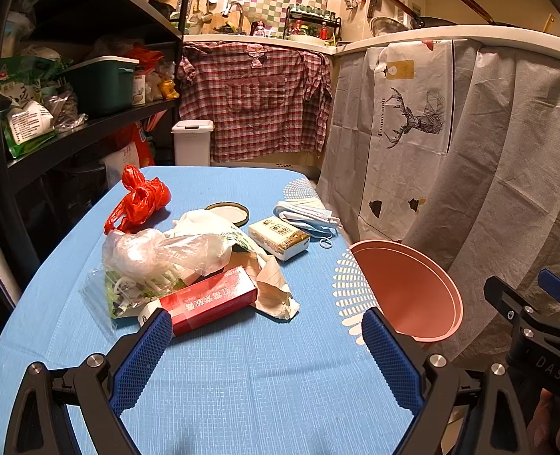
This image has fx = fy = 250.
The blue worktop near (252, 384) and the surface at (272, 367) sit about 25 millimeters from each other.
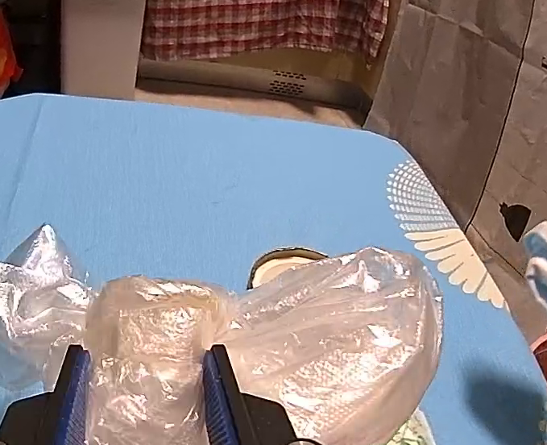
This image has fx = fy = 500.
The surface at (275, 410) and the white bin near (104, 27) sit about 968 millimeters from each other.
